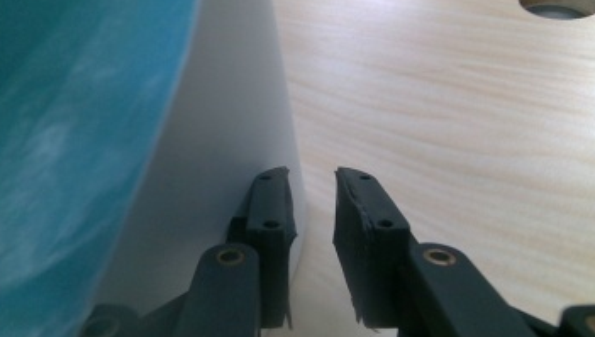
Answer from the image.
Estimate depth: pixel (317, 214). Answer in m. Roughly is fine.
0.19 m
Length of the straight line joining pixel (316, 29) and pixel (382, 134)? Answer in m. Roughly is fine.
0.12 m
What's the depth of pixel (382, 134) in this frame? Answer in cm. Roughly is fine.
22 cm
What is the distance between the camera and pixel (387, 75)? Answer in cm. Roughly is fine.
25 cm
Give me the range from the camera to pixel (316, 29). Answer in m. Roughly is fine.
0.29 m
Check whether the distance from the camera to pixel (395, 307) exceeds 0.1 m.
no
